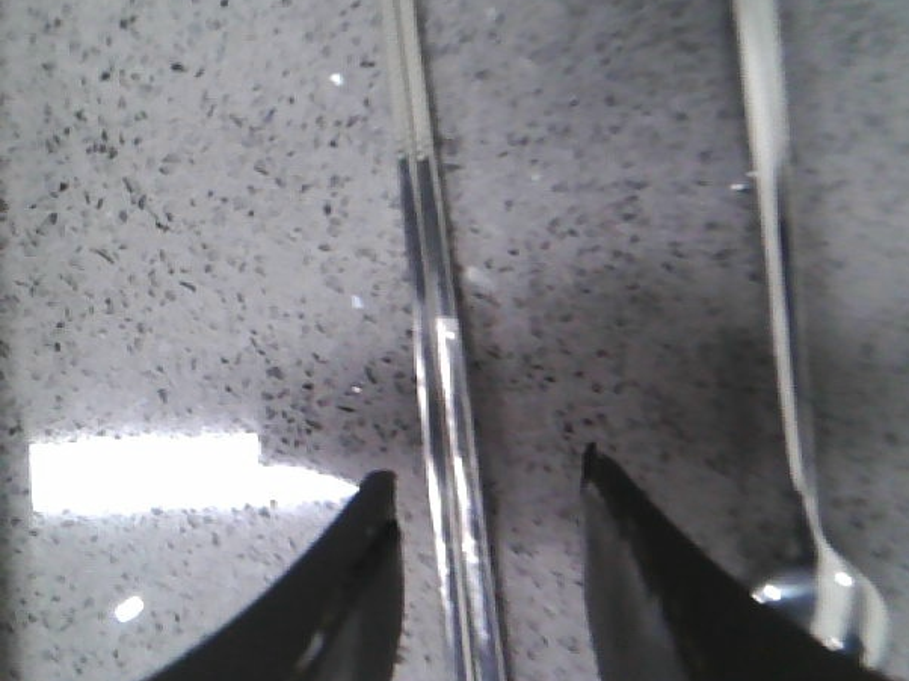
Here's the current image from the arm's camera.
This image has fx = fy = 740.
lateral delta fingertips to the spoon seen at (826, 597)
(Unit: centimeters)

right: 7.6 centimeters

My camera shows the spoon seen at (826, 597); should I move up or down in this frame to point straight at it?

down

Tell me how much farther the gripper must advance to line up with the spoon seen at (826, 597). (Unit: centimeters)

4.1 centimeters

